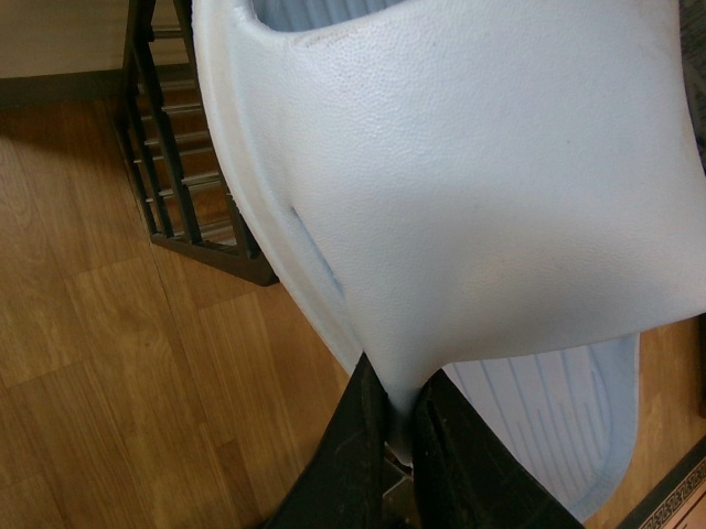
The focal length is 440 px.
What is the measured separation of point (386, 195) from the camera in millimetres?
75

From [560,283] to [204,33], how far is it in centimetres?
8.8

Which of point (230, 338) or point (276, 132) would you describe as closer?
point (276, 132)

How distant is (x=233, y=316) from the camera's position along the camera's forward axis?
76.0 cm

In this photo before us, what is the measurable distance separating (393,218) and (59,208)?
2.298ft

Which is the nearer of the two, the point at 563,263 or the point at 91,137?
the point at 563,263

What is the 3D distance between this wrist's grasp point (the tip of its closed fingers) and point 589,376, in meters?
0.091

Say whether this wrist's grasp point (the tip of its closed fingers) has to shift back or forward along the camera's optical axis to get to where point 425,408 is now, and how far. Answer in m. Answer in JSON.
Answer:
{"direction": "back", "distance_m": 0.026}

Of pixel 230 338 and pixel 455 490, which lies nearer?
pixel 455 490

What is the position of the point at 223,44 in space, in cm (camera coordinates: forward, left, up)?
(9.0, 2.7, 4.7)

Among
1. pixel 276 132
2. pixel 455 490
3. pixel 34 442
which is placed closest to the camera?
pixel 455 490

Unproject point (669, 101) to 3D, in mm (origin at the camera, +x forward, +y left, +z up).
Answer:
(77, -56, 30)

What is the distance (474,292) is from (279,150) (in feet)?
0.151

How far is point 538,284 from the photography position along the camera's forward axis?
7.7 centimetres

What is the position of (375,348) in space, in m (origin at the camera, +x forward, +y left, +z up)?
(0.084, -0.004, -0.015)

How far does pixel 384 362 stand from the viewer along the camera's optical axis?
0.084 metres

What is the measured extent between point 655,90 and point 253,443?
2.738 ft

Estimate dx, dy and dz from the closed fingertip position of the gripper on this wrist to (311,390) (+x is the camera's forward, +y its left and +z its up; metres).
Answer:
(0.748, 0.089, -0.211)

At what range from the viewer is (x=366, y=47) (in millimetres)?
74

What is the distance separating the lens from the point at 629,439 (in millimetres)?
157

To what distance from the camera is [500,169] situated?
0.074 m

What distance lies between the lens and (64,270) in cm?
63.4

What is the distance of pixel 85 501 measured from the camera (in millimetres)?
667

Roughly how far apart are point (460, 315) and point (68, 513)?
81.2 cm

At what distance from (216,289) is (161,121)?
0.436 metres

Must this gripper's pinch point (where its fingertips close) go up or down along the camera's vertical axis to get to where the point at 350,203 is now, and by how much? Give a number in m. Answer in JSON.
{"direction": "up", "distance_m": 0.033}

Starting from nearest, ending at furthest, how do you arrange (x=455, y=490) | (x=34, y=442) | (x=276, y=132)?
(x=455, y=490) → (x=276, y=132) → (x=34, y=442)
